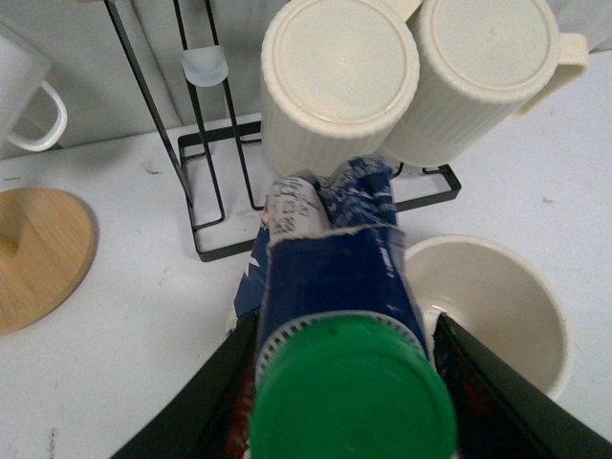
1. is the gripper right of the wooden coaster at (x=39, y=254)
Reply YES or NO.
YES
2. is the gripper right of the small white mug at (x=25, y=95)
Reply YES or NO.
YES
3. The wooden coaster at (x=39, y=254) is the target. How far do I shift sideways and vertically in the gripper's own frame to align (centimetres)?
It's 20.9 cm to the left and 8.5 cm down in the gripper's frame.
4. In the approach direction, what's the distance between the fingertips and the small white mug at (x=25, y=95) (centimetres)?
Roughly 14.5 cm ahead of the tips.
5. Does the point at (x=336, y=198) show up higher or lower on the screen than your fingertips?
In the picture, the point at (x=336, y=198) appears higher than the fingertips.
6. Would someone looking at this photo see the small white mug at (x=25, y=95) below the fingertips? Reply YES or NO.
NO.
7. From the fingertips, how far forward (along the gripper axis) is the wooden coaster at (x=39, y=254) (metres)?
0.162 m or so.
